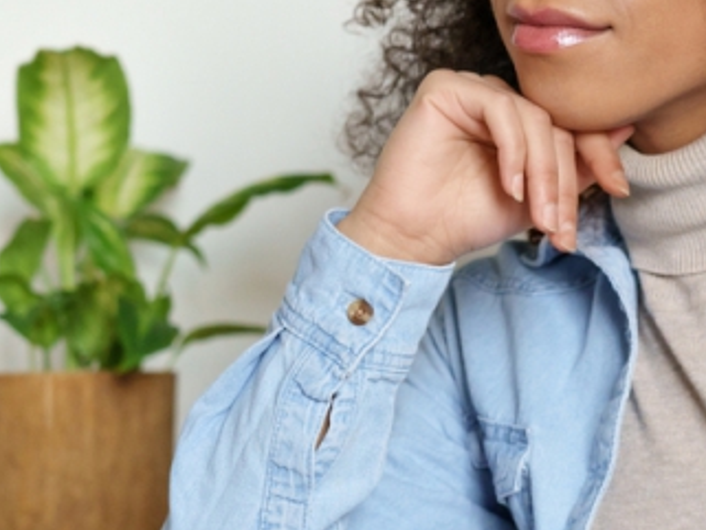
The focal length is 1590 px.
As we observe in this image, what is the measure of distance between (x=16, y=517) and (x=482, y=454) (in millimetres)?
645

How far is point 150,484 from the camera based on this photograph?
1673mm

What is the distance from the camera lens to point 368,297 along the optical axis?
1.09m

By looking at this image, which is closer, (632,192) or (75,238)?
(632,192)

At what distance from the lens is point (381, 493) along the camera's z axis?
3.96ft

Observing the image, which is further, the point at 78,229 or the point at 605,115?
the point at 78,229

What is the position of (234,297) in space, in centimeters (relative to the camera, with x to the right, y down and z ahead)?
(-14, 4, 188)

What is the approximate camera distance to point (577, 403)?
118 centimetres

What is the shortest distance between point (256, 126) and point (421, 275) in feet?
2.73

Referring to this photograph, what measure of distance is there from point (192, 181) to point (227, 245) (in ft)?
0.28

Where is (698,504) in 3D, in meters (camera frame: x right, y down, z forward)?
(0.24, 0.17, 1.09)

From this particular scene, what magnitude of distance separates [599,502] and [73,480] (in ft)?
2.37

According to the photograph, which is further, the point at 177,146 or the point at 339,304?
the point at 177,146

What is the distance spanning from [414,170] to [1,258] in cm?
78

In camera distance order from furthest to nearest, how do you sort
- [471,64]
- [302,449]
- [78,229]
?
[78,229]
[471,64]
[302,449]

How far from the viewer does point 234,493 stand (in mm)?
1070

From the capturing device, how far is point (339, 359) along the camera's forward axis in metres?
1.08

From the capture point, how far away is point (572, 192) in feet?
3.70

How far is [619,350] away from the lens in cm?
118

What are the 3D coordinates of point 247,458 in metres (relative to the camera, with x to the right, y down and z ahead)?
(-0.07, 0.13, 1.08)

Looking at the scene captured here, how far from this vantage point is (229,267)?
189 cm

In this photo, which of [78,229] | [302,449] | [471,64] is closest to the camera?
[302,449]

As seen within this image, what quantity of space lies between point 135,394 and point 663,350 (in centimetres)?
68
